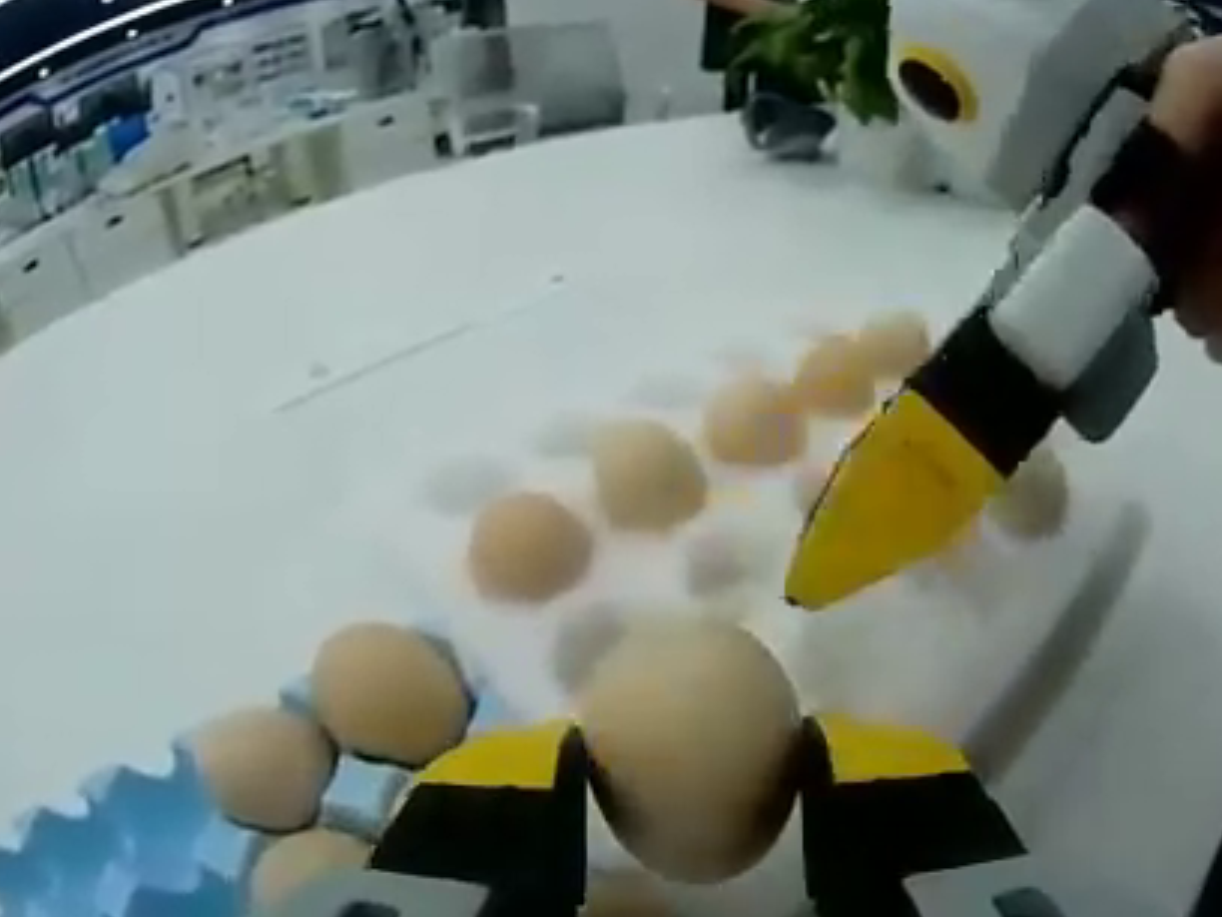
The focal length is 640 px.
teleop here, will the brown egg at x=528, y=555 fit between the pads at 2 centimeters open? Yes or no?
no

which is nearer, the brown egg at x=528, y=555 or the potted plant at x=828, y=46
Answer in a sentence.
Depth-wise, of the brown egg at x=528, y=555 and the potted plant at x=828, y=46, the nearer is the brown egg.

